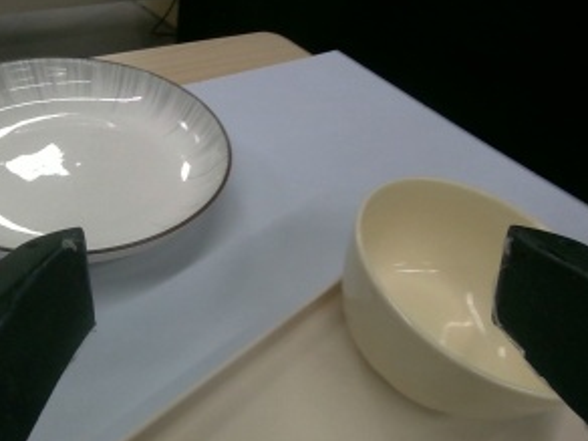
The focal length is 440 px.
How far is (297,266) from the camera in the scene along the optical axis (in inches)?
10.24

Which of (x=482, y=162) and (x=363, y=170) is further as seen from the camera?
(x=482, y=162)

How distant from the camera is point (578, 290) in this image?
0.078m

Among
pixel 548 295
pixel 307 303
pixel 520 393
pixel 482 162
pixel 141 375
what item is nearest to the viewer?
pixel 548 295

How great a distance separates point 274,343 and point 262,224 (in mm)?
86

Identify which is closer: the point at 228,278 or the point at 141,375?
the point at 141,375

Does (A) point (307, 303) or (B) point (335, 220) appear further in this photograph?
(B) point (335, 220)

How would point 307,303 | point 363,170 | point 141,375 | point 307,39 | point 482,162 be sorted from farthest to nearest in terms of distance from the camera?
1. point 307,39
2. point 482,162
3. point 363,170
4. point 307,303
5. point 141,375

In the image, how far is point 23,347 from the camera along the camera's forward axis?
0.205ft

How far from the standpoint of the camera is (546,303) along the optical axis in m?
0.084

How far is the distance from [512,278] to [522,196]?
1.090 ft

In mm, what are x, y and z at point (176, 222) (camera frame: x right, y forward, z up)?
(-65, 236, -1)

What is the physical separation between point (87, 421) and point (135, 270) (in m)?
0.078

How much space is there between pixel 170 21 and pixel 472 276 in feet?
6.152

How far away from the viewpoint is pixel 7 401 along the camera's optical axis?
5.9cm

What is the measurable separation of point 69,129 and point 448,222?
0.244 meters

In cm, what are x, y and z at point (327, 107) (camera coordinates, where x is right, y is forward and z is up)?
(2.9, 40.4, 10.3)

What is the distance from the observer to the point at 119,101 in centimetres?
29.7

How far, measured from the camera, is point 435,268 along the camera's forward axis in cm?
26.7

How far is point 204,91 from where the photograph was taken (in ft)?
1.200

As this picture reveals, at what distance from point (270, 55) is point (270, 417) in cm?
40.9

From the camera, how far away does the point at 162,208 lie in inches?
9.90

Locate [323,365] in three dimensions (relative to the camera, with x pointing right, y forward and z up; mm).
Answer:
(14, 216, -71)
